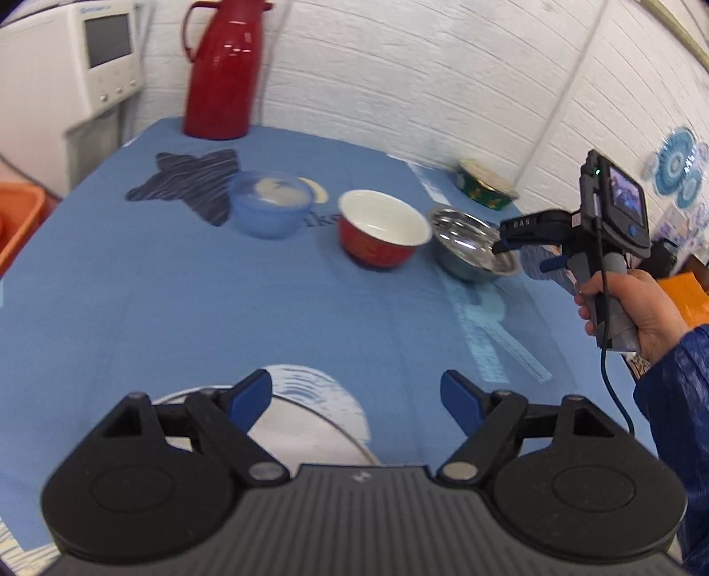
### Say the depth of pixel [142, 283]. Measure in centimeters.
About 24.9cm from the camera.

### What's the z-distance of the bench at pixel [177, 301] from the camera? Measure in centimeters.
Depth: 25.2cm.

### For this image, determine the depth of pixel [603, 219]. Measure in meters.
Around 0.236m.

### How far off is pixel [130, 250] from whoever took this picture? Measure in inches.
Around 10.6in.

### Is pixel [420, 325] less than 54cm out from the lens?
Yes.

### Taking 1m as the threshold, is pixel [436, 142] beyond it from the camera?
No.

